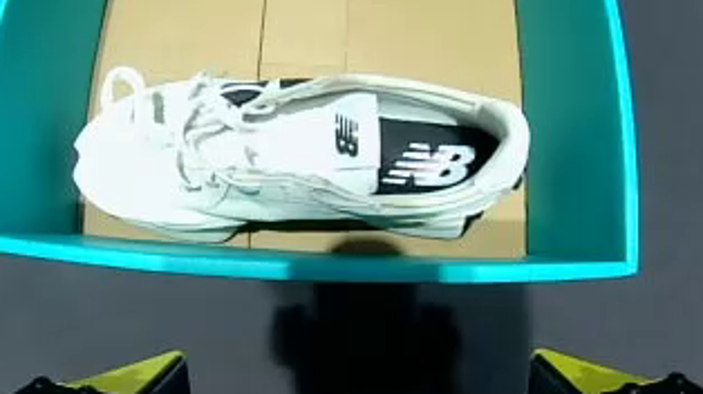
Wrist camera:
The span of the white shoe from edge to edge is 0.079 m.
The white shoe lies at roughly 0.247 m from the camera.
